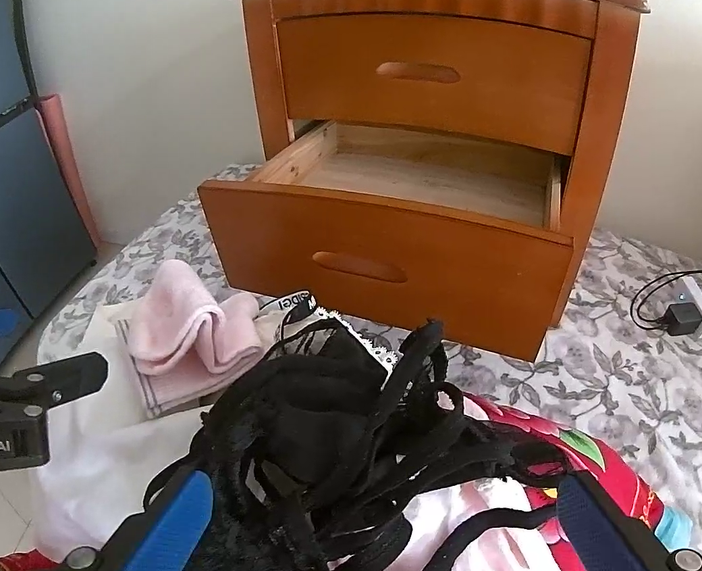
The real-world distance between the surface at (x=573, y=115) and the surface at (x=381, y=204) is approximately 25 centimetres.
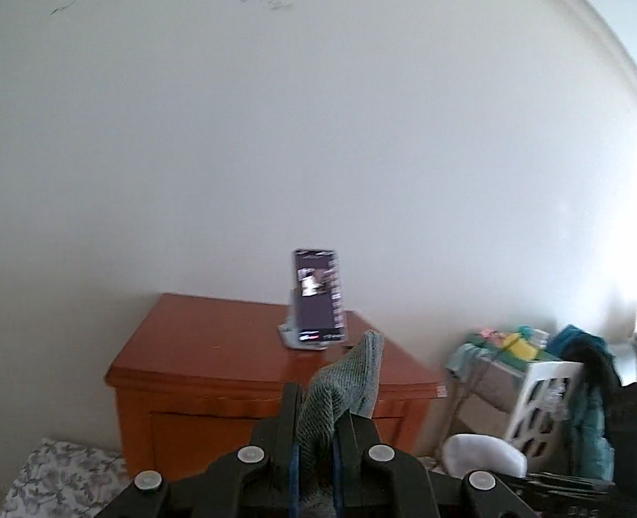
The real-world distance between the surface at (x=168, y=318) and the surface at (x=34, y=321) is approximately 48 centimetres.
